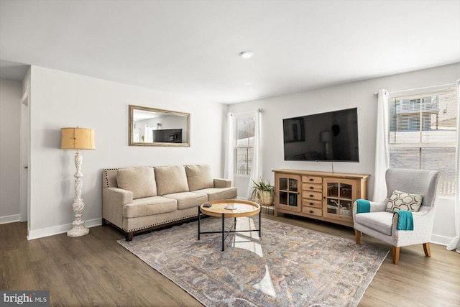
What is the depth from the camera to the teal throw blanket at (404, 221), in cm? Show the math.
Opposite edges: (404, 210), (404, 230)
True size across the view ≈ 22.5 cm
Size in pixels = 230 - 210 = 20 px
Focal length ≈ 240 px
Distance = focal length * true size / size in pixels = 240 * 22.5 / 20 = 270.0 cm
